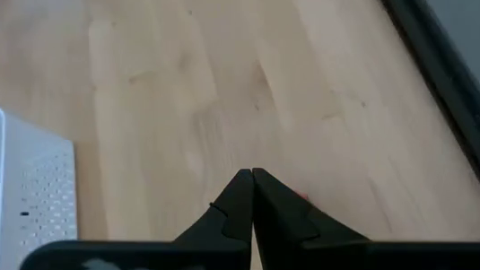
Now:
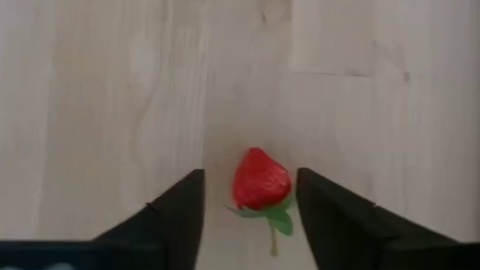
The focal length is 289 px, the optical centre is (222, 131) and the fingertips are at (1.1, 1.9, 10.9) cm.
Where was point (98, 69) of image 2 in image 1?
[169, 174]
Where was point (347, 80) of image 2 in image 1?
[325, 122]
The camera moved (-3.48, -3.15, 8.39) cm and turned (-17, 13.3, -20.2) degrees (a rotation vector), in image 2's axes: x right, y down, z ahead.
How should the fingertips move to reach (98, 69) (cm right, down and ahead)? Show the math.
Same point in image 1: (169, 174)
Lens distortion: small, but the parallax is too slight for a reliable depth
Depth ≈ 18.4 cm
Right of the camera = (x - centre x) * depth / focal length = (98 - 222) * 18.4 / 289 = -7.9 cm
Down from the camera = (y - centre y) * depth / focal length = (69 - 131) * 18.4 / 289 = -3.9 cm
Offset = (right, down, depth) - fingertips = (-7.9, -3.9, 18.4) - (1.1, 1.9, 10.9) = (-9.0, -5.8, 7.5) cm
Would the fingertips close on that exact spot? no
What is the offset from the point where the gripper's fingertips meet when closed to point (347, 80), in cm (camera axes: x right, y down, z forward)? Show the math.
Same point in image 1: (325, 122)
Lens distortion: small
With the camera's turn undone = (325, 122) rotated by (17, -13.3, 20.2) degrees = (269, 62)
Shift in x = 269 - 347 = -78 px
Pixels from centre = 269 - 222 = 47 px
Depth = (focal length * move right - pixels from centre * move ahead) / shift = (289 * (-3.48) - 47 * 8.39) / (-78) = (-1005.72 - 394.33) / (-78) = -1400.05 / (-78) = 17.9 cm
Right of the camera = (x - centre x) * depth / focal length = (347 - 222) * 17.9 / 289 = 7.7 cm
Down from the camera = (y - centre y) * depth / focal length = (80 - 131) * 17.9 / 289 = -3.2 cm
Offset = (right, down, depth) - fingertips = (7.7, -3.2, 17.9) - (1.1, 1.9, 10.9) = (6.6, -5.1, 7.0) cm
Would the fingertips close on that exact spot? no
